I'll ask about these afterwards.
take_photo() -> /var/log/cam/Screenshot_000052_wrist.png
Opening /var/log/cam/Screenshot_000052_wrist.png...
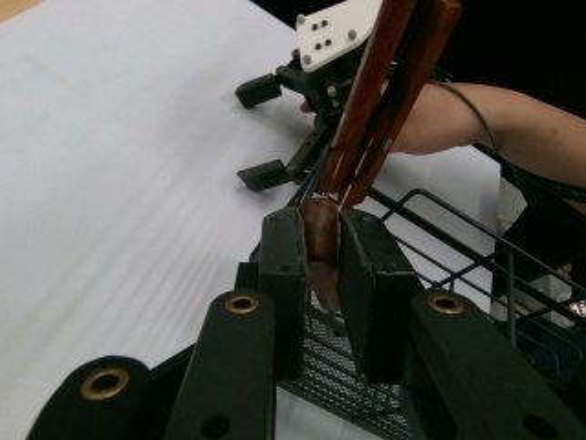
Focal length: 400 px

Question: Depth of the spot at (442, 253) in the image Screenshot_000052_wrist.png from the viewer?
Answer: 39.9 cm

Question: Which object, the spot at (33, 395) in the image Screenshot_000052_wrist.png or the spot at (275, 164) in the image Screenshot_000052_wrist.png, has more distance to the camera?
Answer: the spot at (275, 164) in the image Screenshot_000052_wrist.png

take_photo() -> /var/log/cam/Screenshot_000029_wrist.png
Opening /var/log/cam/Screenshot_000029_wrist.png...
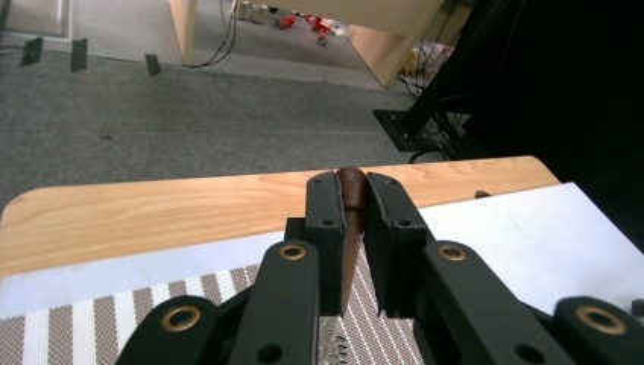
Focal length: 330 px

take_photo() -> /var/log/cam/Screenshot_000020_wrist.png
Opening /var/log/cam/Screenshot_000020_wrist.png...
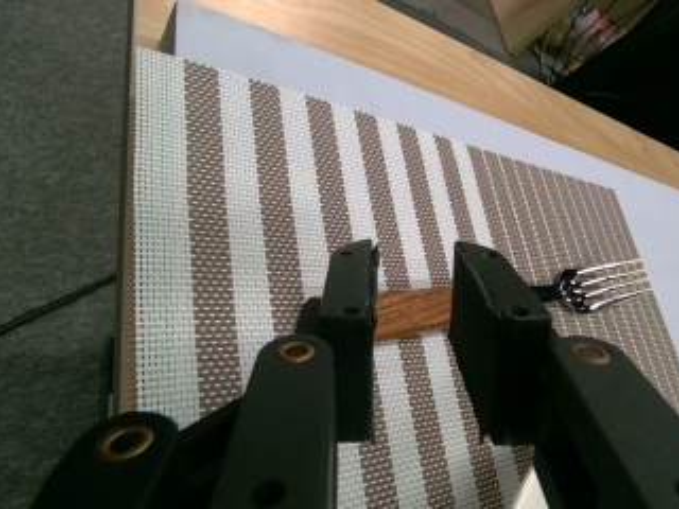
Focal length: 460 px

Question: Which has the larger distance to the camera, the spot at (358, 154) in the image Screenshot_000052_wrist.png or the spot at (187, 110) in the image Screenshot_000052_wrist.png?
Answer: the spot at (187, 110) in the image Screenshot_000052_wrist.png

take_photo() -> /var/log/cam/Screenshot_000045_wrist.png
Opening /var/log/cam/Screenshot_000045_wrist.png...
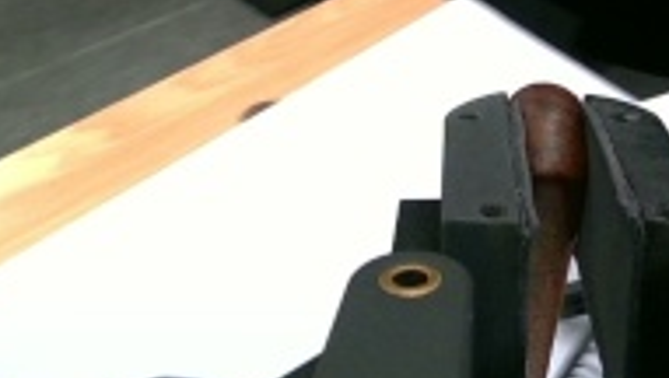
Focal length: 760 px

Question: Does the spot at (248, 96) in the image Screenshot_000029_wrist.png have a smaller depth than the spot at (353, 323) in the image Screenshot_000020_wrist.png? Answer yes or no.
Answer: no

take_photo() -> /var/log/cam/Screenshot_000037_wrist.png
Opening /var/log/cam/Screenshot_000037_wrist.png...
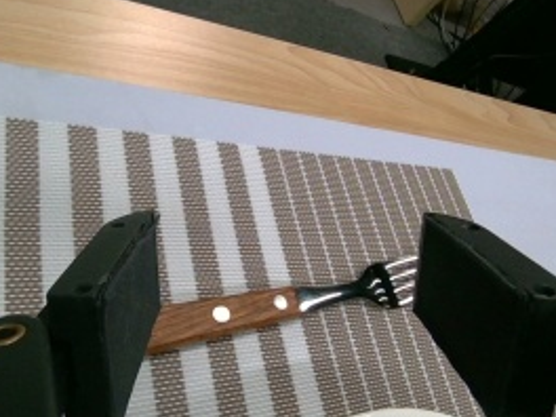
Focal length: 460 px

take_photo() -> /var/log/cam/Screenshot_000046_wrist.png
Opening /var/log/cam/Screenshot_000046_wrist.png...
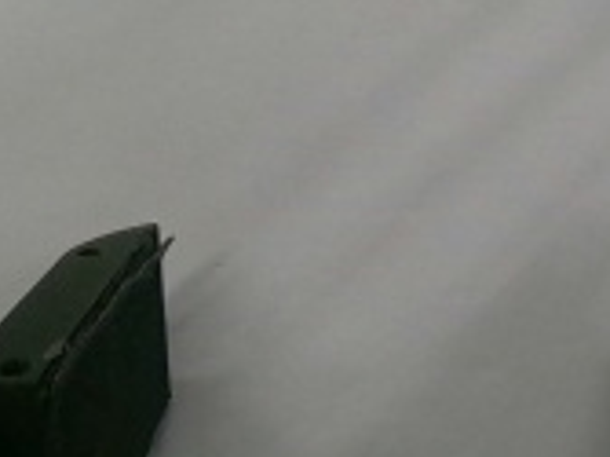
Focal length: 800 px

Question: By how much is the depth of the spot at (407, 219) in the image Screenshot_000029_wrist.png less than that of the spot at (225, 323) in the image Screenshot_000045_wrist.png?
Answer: 36.4 cm

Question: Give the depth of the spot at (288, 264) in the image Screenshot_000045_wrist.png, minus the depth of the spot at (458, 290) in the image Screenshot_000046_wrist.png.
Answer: 36.1 cm

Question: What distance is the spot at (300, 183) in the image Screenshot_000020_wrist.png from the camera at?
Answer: 16.6 cm

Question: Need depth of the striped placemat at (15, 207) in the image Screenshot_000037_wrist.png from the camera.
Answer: 16.0 cm

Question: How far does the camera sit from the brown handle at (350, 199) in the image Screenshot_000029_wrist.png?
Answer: 10.6 cm

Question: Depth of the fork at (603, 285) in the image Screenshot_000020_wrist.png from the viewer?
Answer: 24.3 cm

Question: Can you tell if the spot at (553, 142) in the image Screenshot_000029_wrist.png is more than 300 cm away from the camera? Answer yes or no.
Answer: no

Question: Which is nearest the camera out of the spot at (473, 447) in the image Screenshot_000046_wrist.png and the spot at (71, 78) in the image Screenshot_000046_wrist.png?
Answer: the spot at (473, 447) in the image Screenshot_000046_wrist.png

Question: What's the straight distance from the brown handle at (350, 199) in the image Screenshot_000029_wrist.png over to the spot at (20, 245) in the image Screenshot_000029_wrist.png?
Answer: 26.9 cm

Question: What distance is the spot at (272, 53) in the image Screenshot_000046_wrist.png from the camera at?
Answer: 12.7 cm

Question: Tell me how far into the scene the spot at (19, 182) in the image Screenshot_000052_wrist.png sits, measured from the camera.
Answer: 26.2 cm

